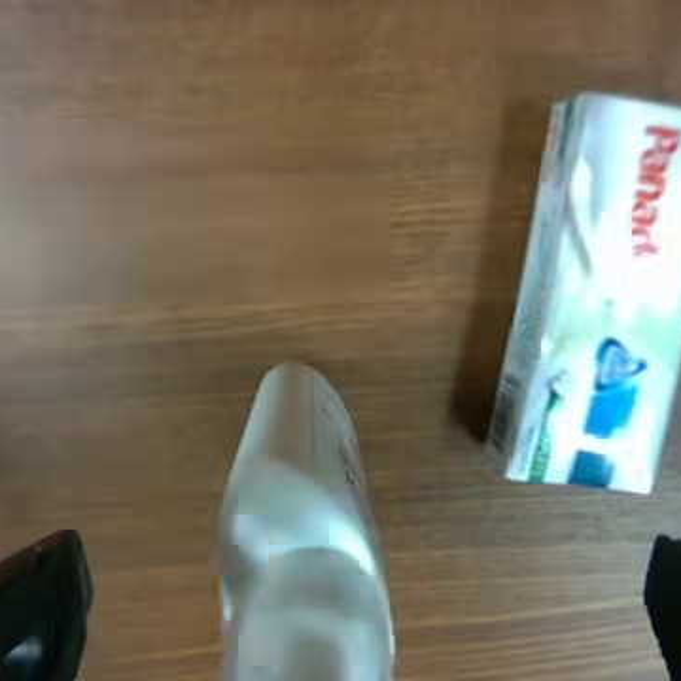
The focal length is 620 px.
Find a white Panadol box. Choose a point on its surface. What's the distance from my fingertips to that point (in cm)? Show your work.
Where the fingertips would meet: pixel (382, 563), depth ≈ 9.5 cm
White Panadol box: pixel (608, 292), depth ≈ 18.4 cm
Forward = object depth − fingertip depth = 18.4 − 9.5 = 8.9 cm
Right of the fingertips ≈ 6.7 cm
Down from the fingertips ≈ -4.9 cm
Straight-line distance = √(forward² + right² + down²) = √(8.9² + 6.7² + (-4.9)²) = 12.2 cm
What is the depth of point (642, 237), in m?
0.181
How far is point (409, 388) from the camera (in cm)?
21.3
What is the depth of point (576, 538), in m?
0.232
